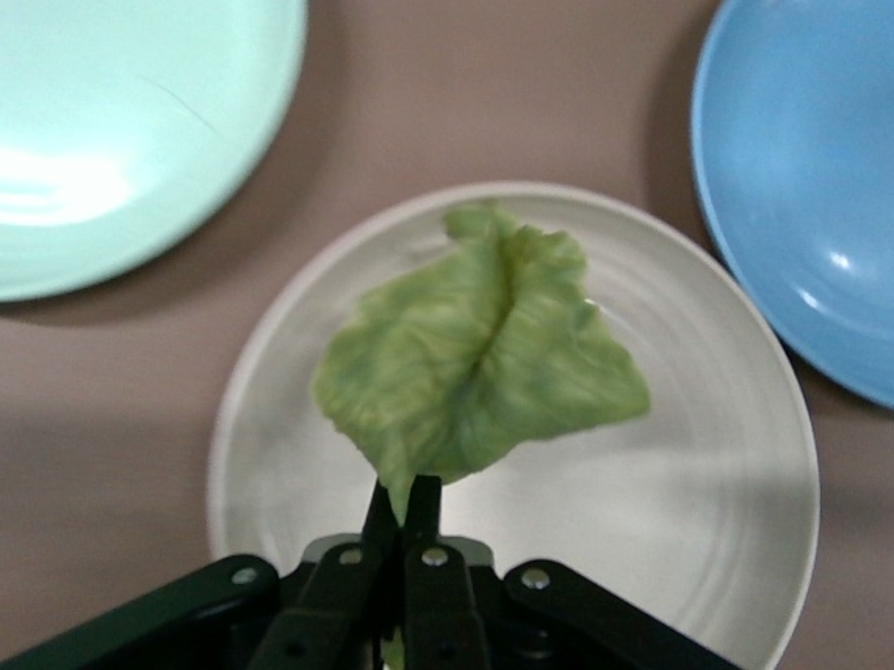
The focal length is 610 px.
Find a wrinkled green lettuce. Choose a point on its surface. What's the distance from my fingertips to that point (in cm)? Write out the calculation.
Where the fingertips would meet: pixel (408, 530), depth ≈ 16.4 cm
Wrinkled green lettuce: pixel (481, 353), depth ≈ 14.8 cm
Ahead = object depth - fingertip depth = 14.8 - 16.4 = -1.6 cm
Right of the fingertips ≈ 1.9 cm
Down from the fingertips ≈ -5.0 cm
Straight-line distance = sqrt(ahead^2 + right^2 + down^2) = sqrt((-1.6)^2 + 1.9^2 + (-5.0)^2) = 5.6 cm
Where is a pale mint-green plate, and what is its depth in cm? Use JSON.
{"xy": [122, 52], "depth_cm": 21.6}
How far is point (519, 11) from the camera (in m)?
0.237
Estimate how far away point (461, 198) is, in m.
0.214
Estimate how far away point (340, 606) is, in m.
0.103
